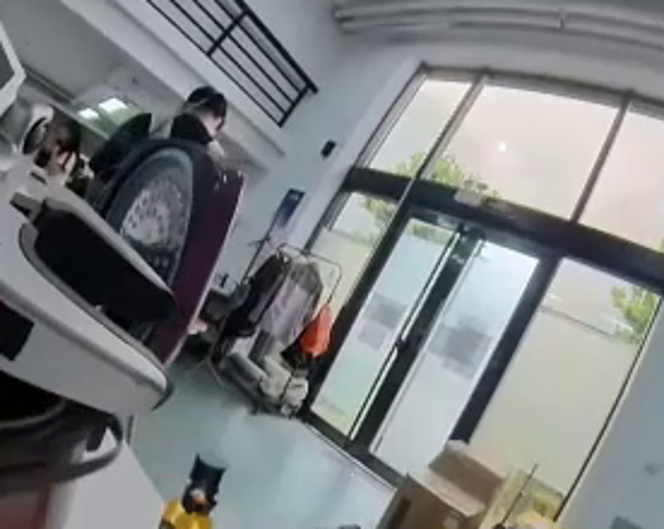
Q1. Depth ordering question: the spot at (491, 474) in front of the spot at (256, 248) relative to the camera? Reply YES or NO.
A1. YES

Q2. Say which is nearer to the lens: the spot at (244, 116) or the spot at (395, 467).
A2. spot at (395, 467)

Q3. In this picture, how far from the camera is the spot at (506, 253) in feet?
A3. 9.8

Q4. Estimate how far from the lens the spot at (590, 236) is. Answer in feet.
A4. 8.4

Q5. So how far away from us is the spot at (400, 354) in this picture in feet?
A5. 10.3

